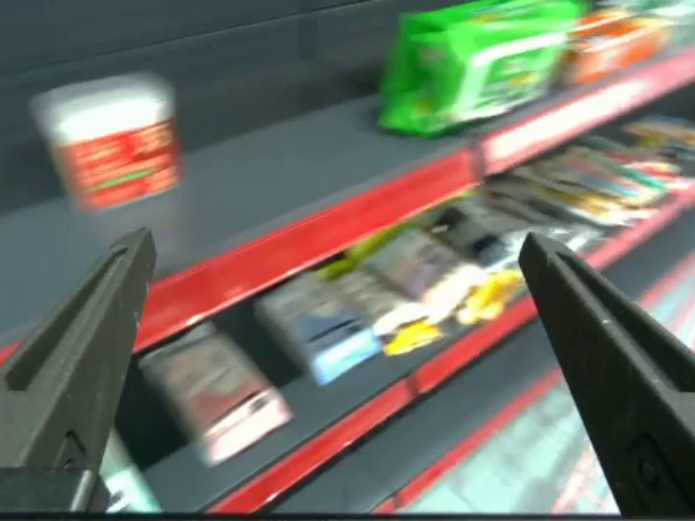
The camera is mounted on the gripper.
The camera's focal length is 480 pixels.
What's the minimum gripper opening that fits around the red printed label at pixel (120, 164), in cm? It's about 5.7 centimeters across.
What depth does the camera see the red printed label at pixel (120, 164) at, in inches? 15.0 inches from the camera.
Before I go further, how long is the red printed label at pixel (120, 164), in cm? I'd guess 8.7 centimeters.
